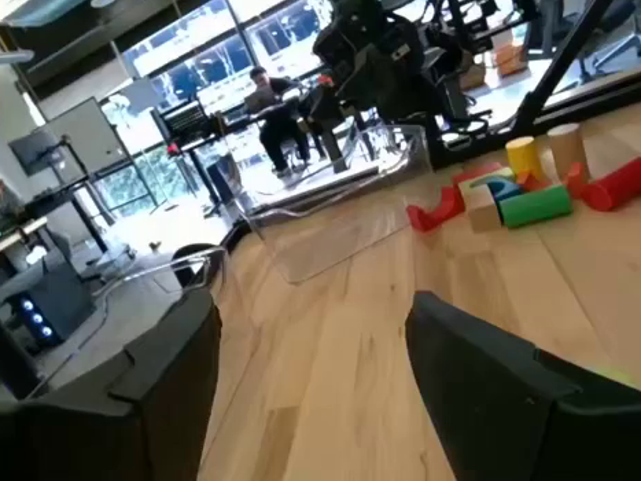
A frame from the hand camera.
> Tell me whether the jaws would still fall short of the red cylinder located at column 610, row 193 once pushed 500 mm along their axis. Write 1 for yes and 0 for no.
0
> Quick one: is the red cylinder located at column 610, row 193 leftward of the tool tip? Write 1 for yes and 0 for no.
0
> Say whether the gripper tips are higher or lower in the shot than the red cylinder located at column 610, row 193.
lower
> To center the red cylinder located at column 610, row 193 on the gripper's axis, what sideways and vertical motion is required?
289 mm right, 40 mm down
